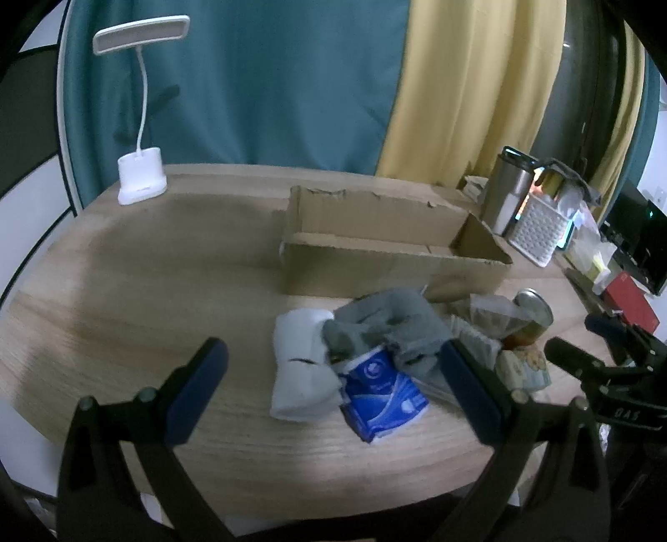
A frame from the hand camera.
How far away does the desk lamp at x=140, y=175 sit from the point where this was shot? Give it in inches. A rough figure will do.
~14 inches
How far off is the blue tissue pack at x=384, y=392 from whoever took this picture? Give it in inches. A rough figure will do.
~7 inches
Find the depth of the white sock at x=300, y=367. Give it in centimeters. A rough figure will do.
~17 centimeters
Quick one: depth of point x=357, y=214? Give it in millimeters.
~322 millimeters
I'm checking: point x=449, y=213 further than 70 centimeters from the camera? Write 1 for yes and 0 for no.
0
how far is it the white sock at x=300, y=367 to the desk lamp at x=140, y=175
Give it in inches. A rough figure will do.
~18 inches
